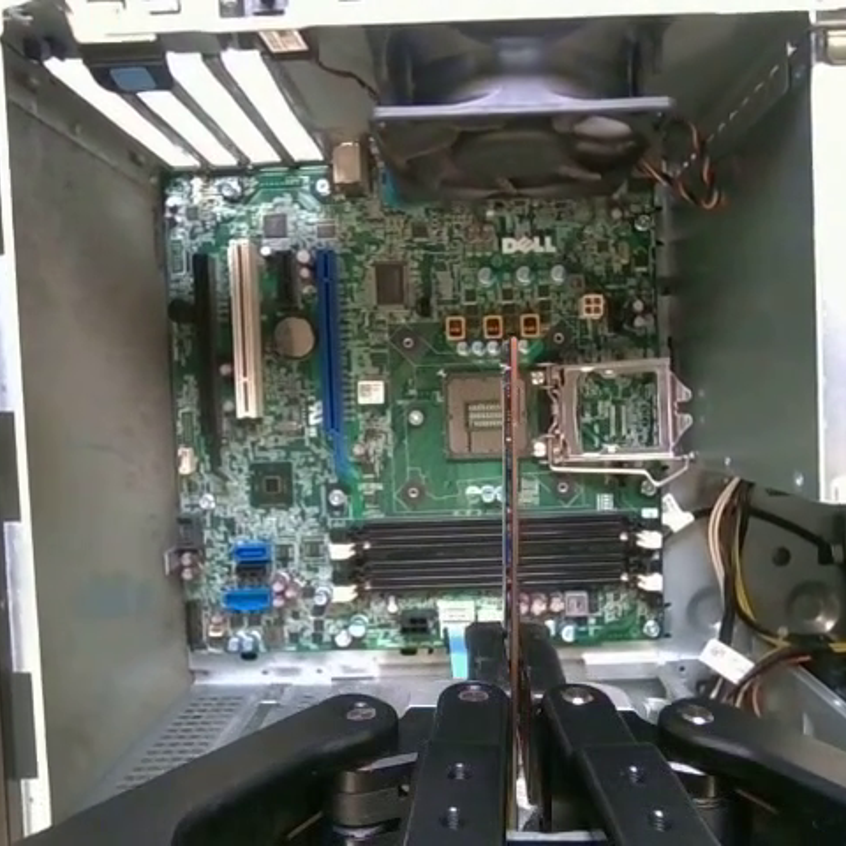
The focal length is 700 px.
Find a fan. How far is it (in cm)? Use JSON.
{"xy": [497, 110], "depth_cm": 20.3}
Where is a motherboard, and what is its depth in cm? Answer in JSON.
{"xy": [344, 321], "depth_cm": 34.9}
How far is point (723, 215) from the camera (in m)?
0.277
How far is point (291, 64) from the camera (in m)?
0.234
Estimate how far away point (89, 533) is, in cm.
27.7
